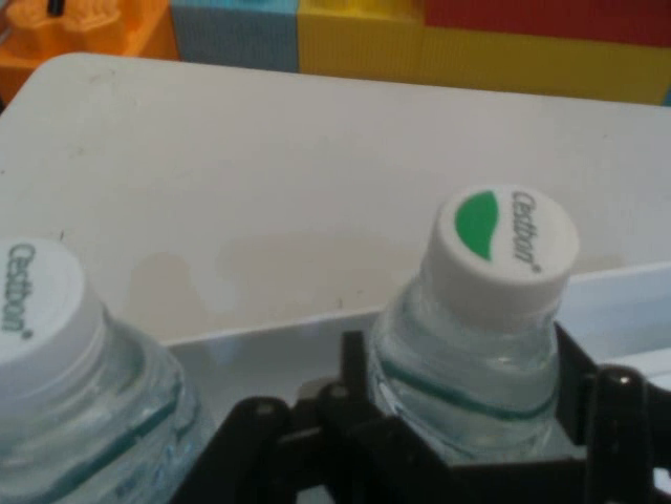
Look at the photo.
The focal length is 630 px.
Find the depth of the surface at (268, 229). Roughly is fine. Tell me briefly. It's about 39 cm away.
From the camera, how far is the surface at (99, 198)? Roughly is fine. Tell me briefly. 40 cm.
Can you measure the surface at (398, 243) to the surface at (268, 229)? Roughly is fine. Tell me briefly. About 8 cm apart.
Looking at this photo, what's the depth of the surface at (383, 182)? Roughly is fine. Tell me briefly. It's about 42 cm away.
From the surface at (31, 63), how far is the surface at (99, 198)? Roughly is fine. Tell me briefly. 34 cm
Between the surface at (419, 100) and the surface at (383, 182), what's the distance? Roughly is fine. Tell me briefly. The distance is about 10 cm.
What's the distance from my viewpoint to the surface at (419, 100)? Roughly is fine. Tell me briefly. 49 cm from the camera.
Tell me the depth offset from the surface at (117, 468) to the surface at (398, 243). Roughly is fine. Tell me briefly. By about 24 cm.
